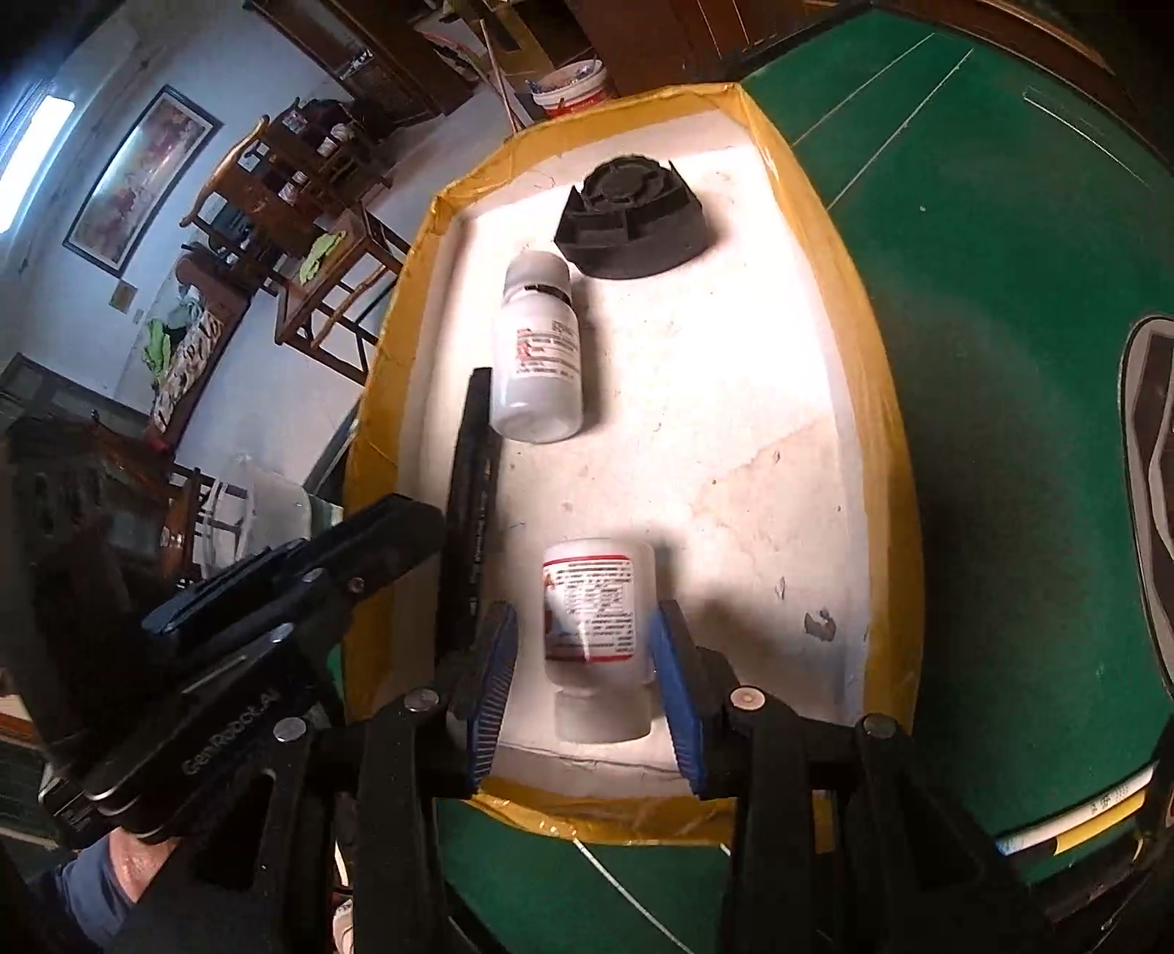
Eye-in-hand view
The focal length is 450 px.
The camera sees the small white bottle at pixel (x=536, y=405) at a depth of 6.5 in.
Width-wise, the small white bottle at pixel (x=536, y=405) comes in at 1.3 in.
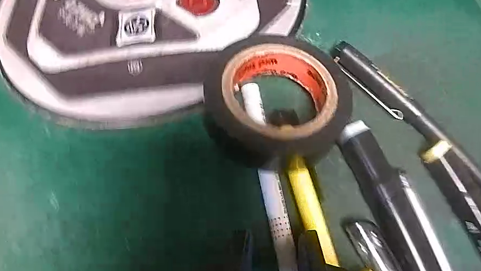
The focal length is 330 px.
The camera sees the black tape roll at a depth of 4.8 in.
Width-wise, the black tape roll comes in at 2.4 in.
